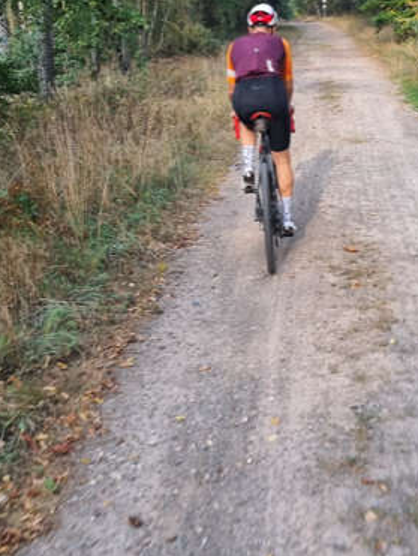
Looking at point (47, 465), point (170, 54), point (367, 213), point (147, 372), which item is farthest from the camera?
point (170, 54)

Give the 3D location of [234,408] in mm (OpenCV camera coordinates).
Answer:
(156, 801, 4068)

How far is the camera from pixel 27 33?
13961 millimetres

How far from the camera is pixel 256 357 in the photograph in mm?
4637

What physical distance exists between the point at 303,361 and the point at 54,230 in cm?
293

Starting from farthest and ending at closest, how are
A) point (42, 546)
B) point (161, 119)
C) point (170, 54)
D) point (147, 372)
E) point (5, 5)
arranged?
point (170, 54)
point (161, 119)
point (5, 5)
point (147, 372)
point (42, 546)

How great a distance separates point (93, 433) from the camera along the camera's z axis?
398 centimetres

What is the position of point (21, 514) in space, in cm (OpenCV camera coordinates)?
(-95, 120, 333)

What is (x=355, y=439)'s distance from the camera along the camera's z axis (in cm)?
360

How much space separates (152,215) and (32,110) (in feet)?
9.60

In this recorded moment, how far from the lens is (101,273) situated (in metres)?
5.96

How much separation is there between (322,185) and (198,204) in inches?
62.5

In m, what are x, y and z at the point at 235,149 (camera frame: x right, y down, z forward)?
(0.46, -2.19, 11.64)

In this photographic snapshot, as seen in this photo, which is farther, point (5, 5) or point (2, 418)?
point (5, 5)

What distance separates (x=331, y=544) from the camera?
114 inches

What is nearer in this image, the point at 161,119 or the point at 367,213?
the point at 367,213

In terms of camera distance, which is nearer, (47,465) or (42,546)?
(42,546)

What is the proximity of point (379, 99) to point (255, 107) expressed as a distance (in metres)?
9.99

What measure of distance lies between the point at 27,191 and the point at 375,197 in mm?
3967

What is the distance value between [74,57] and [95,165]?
7.98 m

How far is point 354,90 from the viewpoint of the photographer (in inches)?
653

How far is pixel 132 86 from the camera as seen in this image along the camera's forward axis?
13.2 metres

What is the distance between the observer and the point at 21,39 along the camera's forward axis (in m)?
13.7
